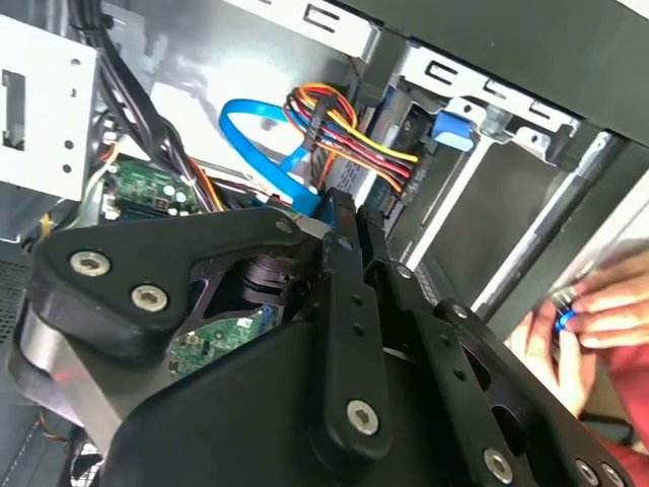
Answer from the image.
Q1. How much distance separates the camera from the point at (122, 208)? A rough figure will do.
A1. 32 cm or so.

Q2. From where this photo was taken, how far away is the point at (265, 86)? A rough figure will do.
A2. Estimated at 30 cm.

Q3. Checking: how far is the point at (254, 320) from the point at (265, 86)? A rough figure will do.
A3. 22 cm or so.

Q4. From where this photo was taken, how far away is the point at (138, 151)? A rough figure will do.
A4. About 31 cm from the camera.

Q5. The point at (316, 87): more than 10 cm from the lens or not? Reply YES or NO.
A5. YES.

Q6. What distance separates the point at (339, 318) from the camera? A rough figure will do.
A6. The depth is 8 cm.

